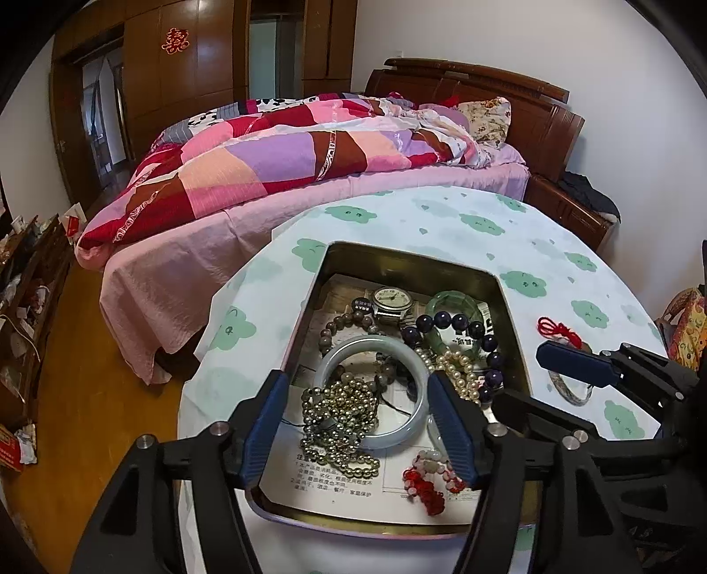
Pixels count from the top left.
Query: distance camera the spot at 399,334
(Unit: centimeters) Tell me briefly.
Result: The spot at 399,334 is at a depth of 21.3 cm.
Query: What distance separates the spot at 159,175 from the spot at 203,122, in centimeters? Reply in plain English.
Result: Straight-line distance, the spot at 159,175 to the spot at 203,122: 89.0 cm.
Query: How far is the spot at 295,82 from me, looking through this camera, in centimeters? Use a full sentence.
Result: The camera is separated from the spot at 295,82 by 227.5 cm.
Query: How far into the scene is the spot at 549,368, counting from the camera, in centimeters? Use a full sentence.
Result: Relative to the camera, the spot at 549,368 sits at a depth of 13.6 cm.
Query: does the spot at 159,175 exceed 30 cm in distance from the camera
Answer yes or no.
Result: Yes
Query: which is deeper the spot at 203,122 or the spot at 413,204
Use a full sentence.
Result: Between the spot at 203,122 and the spot at 413,204, the greater distance from the camera belongs to the spot at 203,122.
